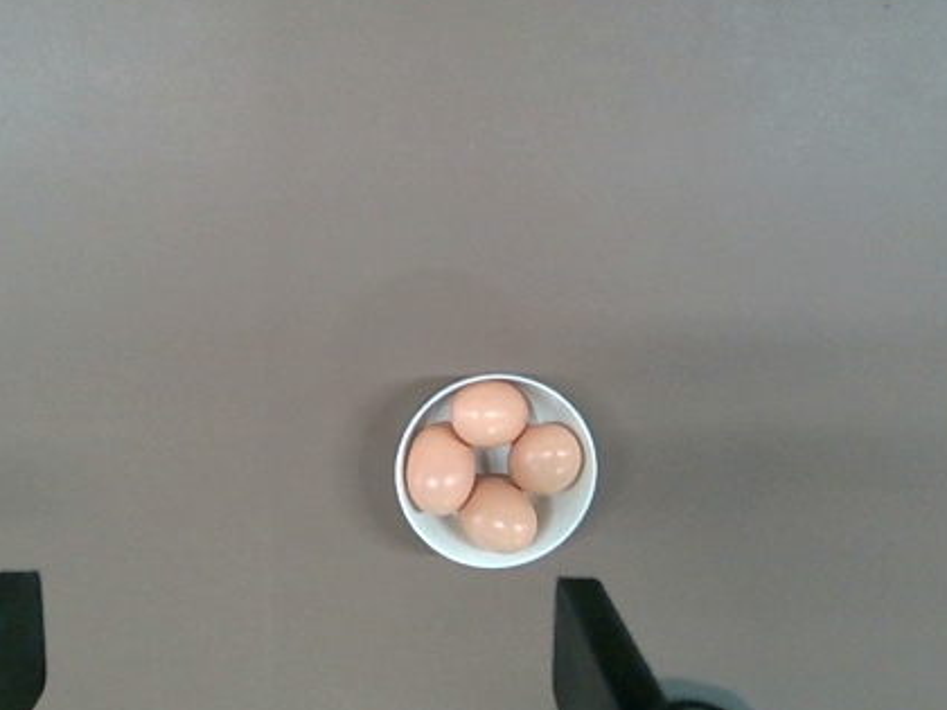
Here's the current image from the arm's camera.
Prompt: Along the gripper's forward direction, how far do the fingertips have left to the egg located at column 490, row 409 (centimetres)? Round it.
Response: 34 cm ahead.

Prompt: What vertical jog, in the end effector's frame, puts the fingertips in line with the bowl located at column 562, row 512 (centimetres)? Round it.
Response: The gripper should go 12 cm down.

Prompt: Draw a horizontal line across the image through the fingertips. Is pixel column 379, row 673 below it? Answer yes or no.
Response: Yes.

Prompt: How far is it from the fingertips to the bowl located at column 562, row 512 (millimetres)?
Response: 393 mm, roughly.

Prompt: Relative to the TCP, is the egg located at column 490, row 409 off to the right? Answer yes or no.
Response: yes

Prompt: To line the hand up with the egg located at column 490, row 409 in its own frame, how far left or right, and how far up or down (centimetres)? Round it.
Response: You'd move 9 cm right and 6 cm down.

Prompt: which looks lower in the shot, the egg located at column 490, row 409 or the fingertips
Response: In the shot, the fingertips appear lower than the egg located at column 490, row 409.

